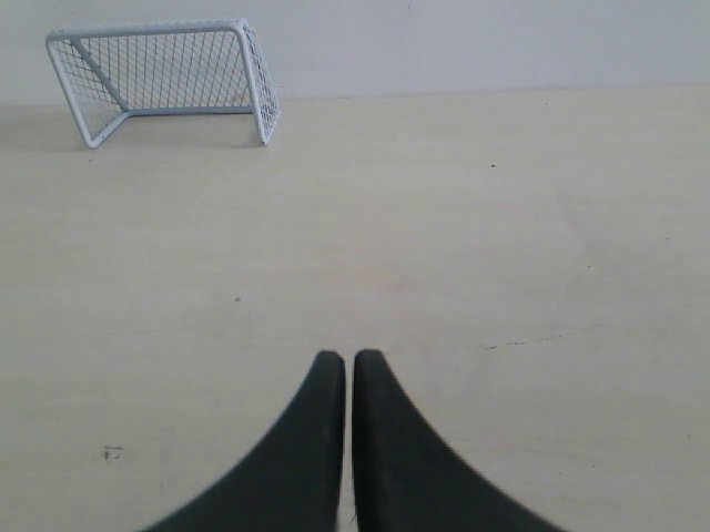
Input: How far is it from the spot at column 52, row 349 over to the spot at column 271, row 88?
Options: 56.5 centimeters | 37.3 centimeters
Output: 37.3 centimeters
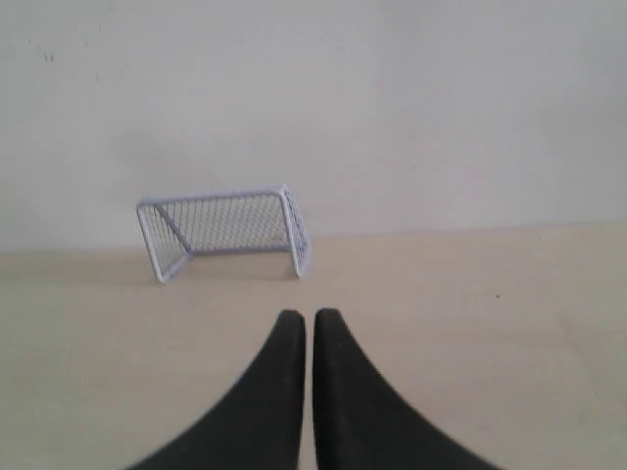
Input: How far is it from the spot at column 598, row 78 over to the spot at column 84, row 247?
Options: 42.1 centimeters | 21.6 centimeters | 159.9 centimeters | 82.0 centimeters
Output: 82.0 centimeters
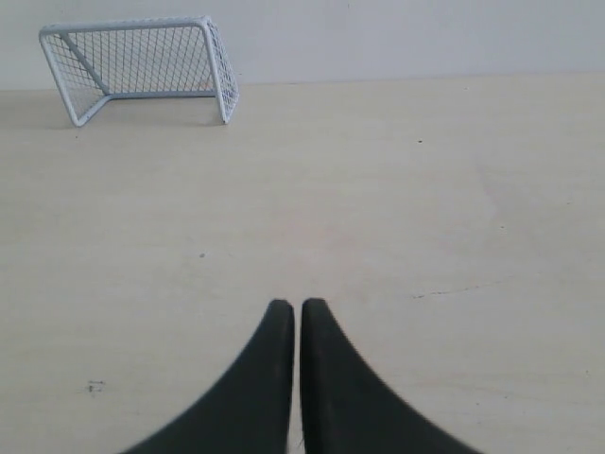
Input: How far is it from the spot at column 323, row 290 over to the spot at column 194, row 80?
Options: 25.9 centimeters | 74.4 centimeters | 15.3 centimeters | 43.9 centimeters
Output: 43.9 centimeters
